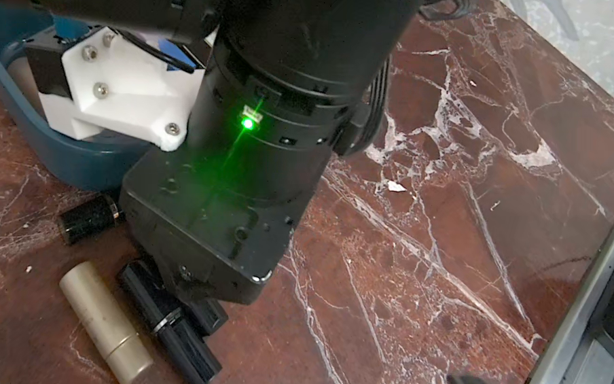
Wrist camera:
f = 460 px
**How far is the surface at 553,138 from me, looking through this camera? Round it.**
0.54 meters

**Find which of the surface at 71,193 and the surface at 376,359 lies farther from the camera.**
The surface at 376,359

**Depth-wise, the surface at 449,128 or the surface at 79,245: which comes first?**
The surface at 79,245

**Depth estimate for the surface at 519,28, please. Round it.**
0.65 meters

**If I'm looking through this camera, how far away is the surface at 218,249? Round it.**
0.17 meters

